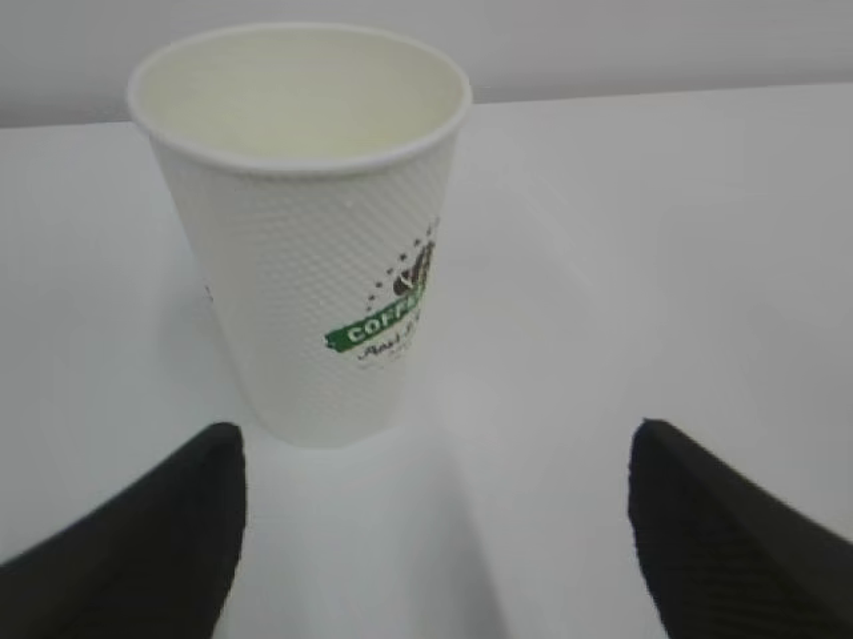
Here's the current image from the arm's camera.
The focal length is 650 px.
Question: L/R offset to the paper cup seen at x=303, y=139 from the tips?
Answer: 4.4 centimeters left

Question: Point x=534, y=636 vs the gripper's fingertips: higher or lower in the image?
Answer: lower

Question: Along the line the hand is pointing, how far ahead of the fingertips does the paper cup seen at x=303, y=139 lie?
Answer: about 12.3 centimeters

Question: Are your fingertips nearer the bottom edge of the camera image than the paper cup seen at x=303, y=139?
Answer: yes

